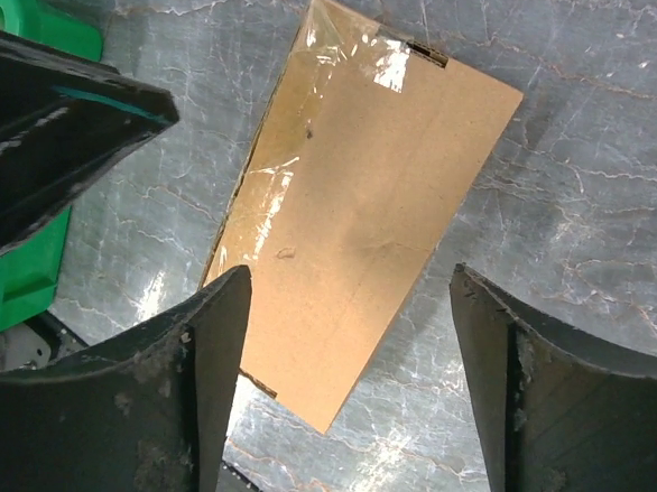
Input: Where is the green crate located at column 30, row 267 relative to the box located at column 379, row 128 in the image, left or right?
Output: left
Input: What depth direction, closer to the camera or farther from it, takes the green crate located at column 30, row 267 to the box located at column 379, row 128?
Output: closer
Input: is the box located at column 379, row 128 down or up from the green crate located at column 30, row 267 in the photo? one word answer
Output: up
